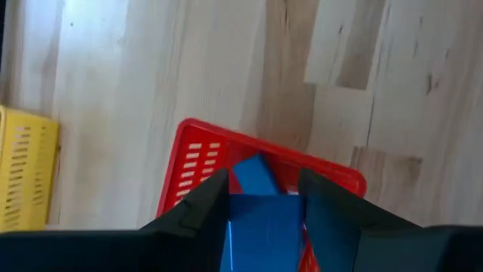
**When the red bin at (x=198, y=154) is the comparison point, does the blue block at (x=264, y=227) sit farther from the camera or closer to it?**
closer

**Which horizontal direction, as seen in the wrist camera image, should the red bin at (x=198, y=154) be moved so it's aligned with the gripper?**
right

**relative to the blue block at (x=264, y=227), is the red bin at (x=198, y=154) down or up in the photo**
up

